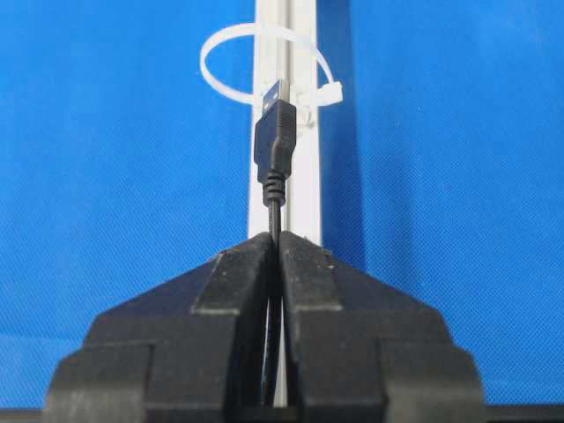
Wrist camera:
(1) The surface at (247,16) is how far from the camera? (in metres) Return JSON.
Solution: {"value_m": 0.308}
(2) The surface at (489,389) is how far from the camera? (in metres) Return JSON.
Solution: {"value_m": 0.228}
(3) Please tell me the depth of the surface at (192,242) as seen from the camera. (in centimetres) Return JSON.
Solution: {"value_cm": 24.9}
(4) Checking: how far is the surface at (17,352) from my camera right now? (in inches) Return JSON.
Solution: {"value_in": 8.9}
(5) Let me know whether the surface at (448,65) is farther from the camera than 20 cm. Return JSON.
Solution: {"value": true}
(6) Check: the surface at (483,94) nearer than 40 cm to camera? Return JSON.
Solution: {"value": true}
